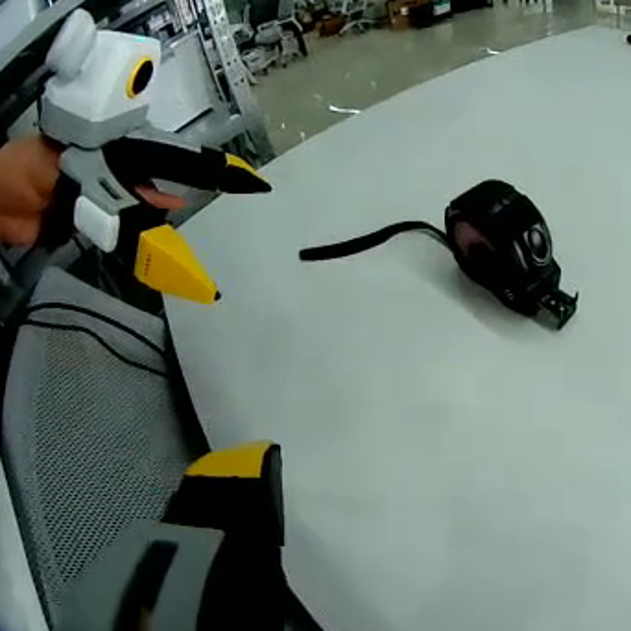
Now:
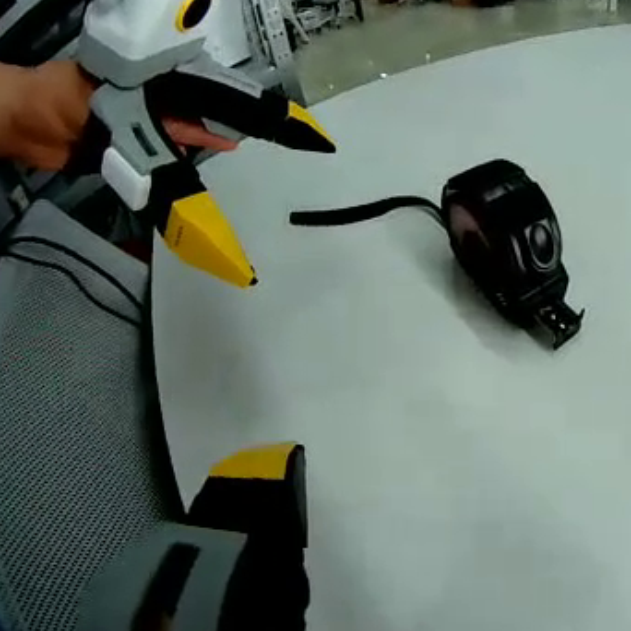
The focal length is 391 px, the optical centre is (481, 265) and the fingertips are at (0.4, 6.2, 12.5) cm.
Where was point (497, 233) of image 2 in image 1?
[501, 240]
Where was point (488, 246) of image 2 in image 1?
[494, 252]
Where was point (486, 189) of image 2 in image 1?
[487, 206]
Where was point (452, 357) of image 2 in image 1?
[466, 350]
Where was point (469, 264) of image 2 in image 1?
[473, 270]
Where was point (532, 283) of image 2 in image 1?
[533, 277]
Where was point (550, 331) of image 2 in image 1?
[552, 315]
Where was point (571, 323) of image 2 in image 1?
[568, 306]
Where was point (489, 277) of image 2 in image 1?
[496, 278]
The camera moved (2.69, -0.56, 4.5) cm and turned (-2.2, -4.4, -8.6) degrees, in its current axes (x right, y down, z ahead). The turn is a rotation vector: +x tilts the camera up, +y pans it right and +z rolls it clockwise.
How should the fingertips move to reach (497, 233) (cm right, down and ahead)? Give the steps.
Match in image 1: (501, 240)
Lens distortion: small
Corrected for the turn = (501, 240) rotated by (2.2, 4.4, 8.6) degrees = (536, 230)
Shift in x = 536 - 497 = 39 px
Pixels from centre = 536 - 481 = 55 px
Depth = (focal length * move right - pixels from centre * move ahead) / shift = (391 * 2.69 - 55 * 4.5) / 39 = (1051.79 - 247.5) / 39 = 804.29 / 39 = 20.6 cm
Right of the camera = (x - centre x) * depth / focal length = (497 - 481) * 20.6 / 391 = 0.8 cm
Down from the camera = (y - centre y) * depth / focal length = (233 - 265) * 20.6 / 391 = -1.7 cm
From the fingertips = (right, down, depth) - fingertips = (0.8, -1.7, 20.6) - (0.4, 6.2, 12.5) = (0.4, -7.9, 8.1) cm
Between the fingers? no
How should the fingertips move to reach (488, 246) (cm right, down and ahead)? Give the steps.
Match in image 1: (494, 252)
Lens distortion: small
Corrected for the turn = (494, 252) rotated by (2.2, 4.4, 8.6) degrees = (527, 241)
Shift in x = 527 - 488 = 39 px
Pixels from centre = 527 - 481 = 46 px
Depth = (focal length * move right - pixels from centre * move ahead) / shift = (391 * 2.69 - 46 * 4.5) / 39 = (1051.79 - 207) / 39 = 844.79 / 39 = 21.7 cm
Right of the camera = (x - centre x) * depth / focal length = (488 - 481) * 21.7 / 391 = 0.4 cm
Down from the camera = (y - centre y) * depth / focal length = (246 - 265) * 21.7 / 391 = -1.1 cm
From the fingertips = (right, down, depth) - fingertips = (0.4, -1.1, 21.7) - (0.4, 6.2, 12.5) = (0.0, -7.3, 9.2) cm
Between the fingers? no
